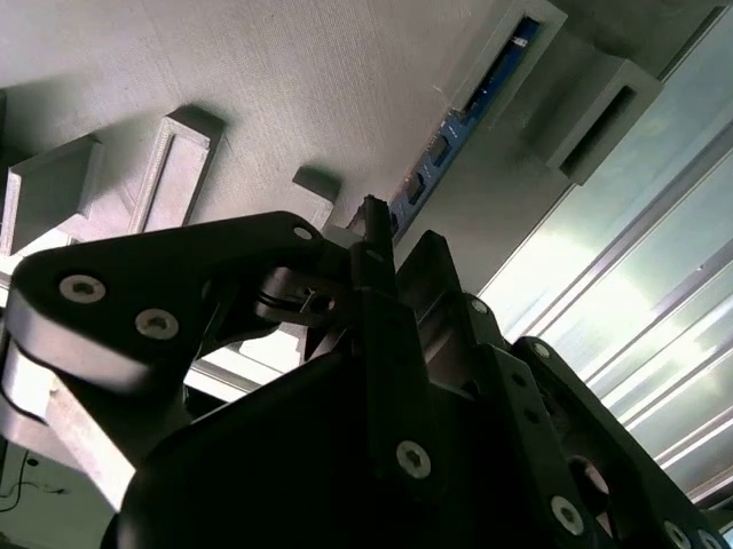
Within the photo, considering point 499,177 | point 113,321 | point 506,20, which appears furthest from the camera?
point 499,177

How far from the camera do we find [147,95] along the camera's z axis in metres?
0.158

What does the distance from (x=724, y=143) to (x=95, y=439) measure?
8.17 inches

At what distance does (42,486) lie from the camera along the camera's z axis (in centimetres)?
153.8

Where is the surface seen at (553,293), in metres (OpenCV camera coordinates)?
(0.083, 0.010, 0.199)

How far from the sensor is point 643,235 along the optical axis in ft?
0.598

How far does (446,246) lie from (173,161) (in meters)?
0.100

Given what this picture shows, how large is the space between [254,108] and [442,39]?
0.067 meters

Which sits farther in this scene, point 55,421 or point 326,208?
point 326,208

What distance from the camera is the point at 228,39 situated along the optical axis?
0.147 m

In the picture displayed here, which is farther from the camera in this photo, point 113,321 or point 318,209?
point 318,209

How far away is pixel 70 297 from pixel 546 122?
146 mm

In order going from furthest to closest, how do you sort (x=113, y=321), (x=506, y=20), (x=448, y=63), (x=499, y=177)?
(x=499, y=177)
(x=448, y=63)
(x=506, y=20)
(x=113, y=321)

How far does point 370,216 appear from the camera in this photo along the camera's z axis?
5.39 inches

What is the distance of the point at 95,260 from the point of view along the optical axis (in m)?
0.079

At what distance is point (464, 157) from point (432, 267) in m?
0.049

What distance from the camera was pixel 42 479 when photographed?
1.522 metres

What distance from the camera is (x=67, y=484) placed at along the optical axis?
1.530 metres

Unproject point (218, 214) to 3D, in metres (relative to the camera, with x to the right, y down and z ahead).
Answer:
(-0.058, -0.022, 0.180)

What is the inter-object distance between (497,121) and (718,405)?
0.193 m

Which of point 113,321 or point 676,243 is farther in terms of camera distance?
point 676,243

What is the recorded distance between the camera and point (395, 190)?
172mm

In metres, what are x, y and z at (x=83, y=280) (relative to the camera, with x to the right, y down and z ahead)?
(-0.047, 0.002, 0.074)
